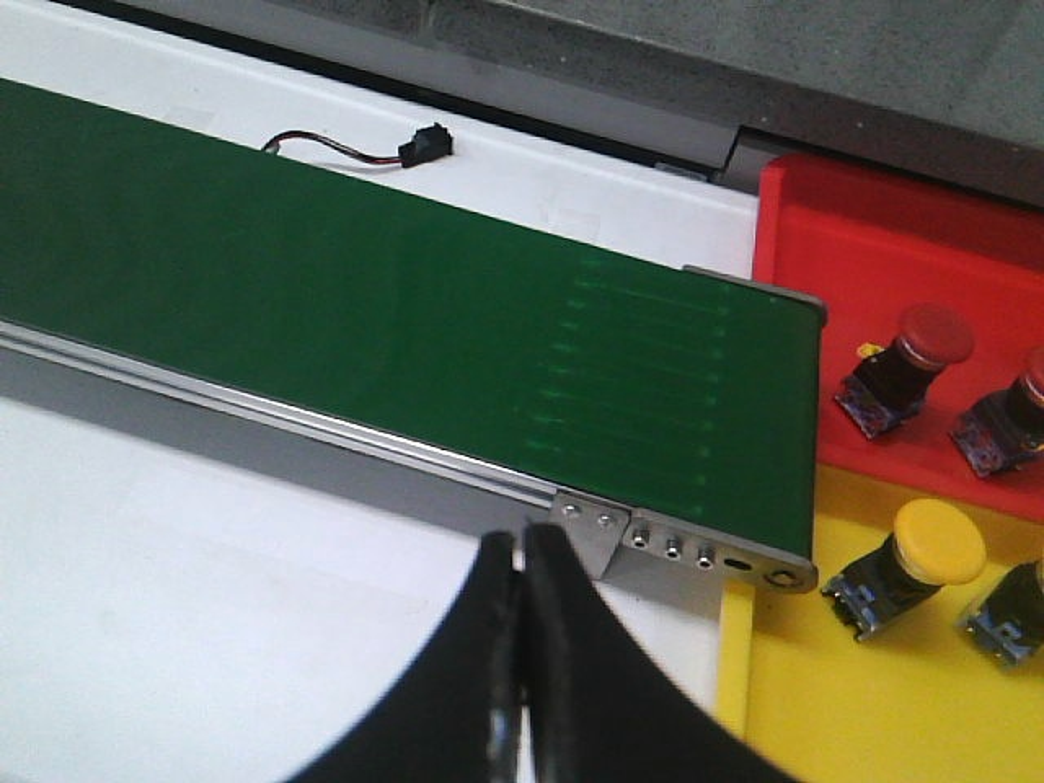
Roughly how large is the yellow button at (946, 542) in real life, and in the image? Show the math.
True size: about 3.5 cm
Endpoints: (896, 542), (982, 542)
Apparent size = 982 - 896 = 86 px
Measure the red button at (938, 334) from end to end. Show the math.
True size: about 3.5 cm
Endpoints: (901, 334), (971, 334)
Apparent size = 971 - 901 = 70 px
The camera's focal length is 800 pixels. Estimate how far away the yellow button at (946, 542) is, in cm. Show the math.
Depth = focal length * true size / apparent size = 800 * 3.5 / 86 = 32.6 cm
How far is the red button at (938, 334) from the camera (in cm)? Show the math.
Depth = focal length * true size / apparent size = 800 * 3.5 / 70 = 40.0 cm
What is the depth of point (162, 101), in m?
0.57
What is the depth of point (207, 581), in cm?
37.0
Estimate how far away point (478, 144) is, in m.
0.58
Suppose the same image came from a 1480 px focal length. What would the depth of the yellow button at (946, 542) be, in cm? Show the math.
Depth = focal length * true size / apparent size = 1480 * 3.5 / 86 = 60.2 cm
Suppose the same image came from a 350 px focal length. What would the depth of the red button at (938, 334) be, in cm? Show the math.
Depth = focal length * true size / apparent size = 350 * 3.5 / 70 = 17.5 cm
